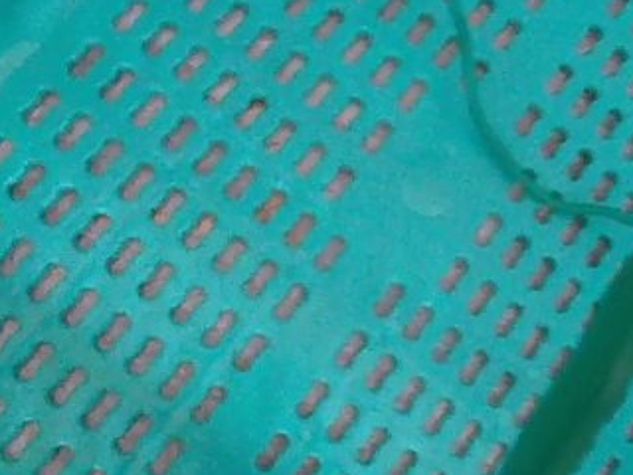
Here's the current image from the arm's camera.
Report the point-to-point distance between pixel [568, 133] and pixel [305, 388]. Use cm. Answer in JSON. -> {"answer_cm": 9.6}
Work out how far pixel [596, 276] is from the camera's viewpoint. Use cm. Answer in JSON. -> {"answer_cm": 19.6}
In this photo, does pixel [568, 133] lie less than 9 centimetres from the point the shot was taken from? Answer in JSON. -> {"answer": false}
Check: pixel [487, 92] nearer than 46 centimetres to camera? Answer in JSON. -> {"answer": true}
Where along the depth axis is pixel [305, 388], counting from the camera, in cm? Answer in JSON. -> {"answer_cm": 18.4}
Find the depth of pixel [36, 92]. Use cm. Answer in JSON. -> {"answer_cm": 19.2}
What's the distance between pixel [612, 218] and pixel [596, 276], in cm? Answer in JSON. -> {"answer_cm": 1.5}
